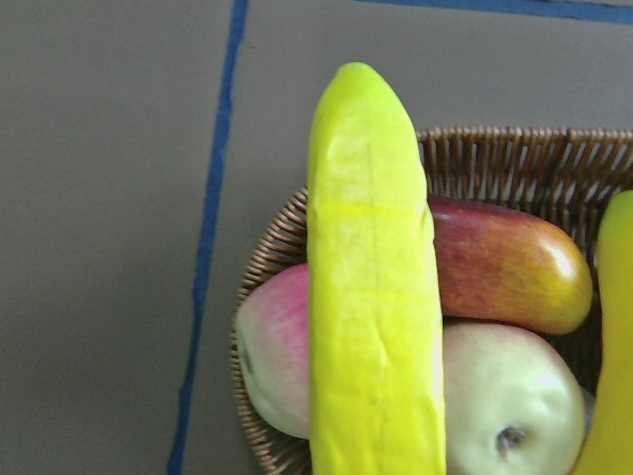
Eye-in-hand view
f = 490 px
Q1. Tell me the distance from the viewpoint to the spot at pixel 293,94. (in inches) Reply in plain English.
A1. In camera coordinates, the spot at pixel 293,94 has a depth of 11.8 in.

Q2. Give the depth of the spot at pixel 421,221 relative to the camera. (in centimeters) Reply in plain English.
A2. In this image, the depth of the spot at pixel 421,221 is roughly 14.1 cm.

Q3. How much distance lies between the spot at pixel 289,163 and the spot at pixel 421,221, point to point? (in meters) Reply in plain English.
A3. In the real scene, the spot at pixel 289,163 and the spot at pixel 421,221 are separated by 0.171 m, point to point.

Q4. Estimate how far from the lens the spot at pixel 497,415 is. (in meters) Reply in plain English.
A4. Relative to the camera, the spot at pixel 497,415 sits at a depth of 0.203 m.

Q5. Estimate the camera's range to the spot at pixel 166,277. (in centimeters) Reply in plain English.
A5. From the viewpoint of this photo, the spot at pixel 166,277 is 31.6 cm away.

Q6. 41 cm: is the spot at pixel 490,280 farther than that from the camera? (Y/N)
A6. N

